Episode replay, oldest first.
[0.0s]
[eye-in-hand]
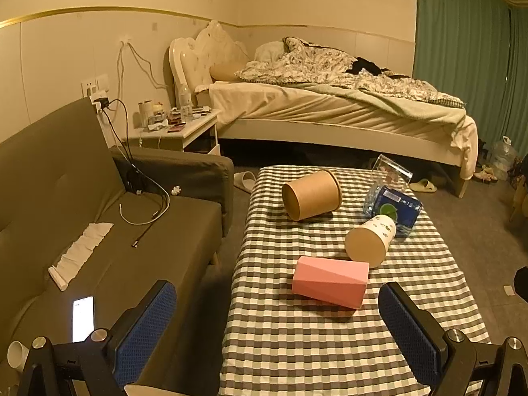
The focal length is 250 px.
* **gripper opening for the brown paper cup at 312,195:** 79 millimeters
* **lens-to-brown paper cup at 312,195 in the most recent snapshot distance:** 432 millimeters
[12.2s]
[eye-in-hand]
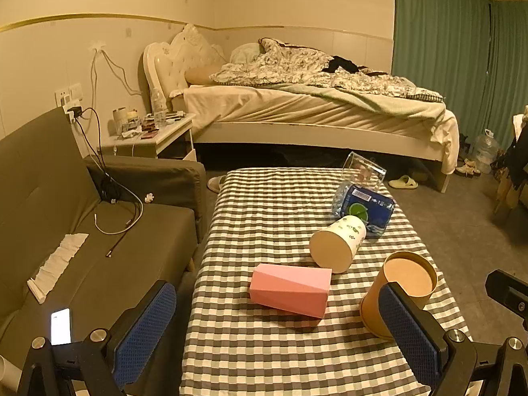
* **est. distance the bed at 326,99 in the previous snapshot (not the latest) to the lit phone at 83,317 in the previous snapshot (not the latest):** 1524 millimeters
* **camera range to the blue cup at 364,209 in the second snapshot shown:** 416 millimeters
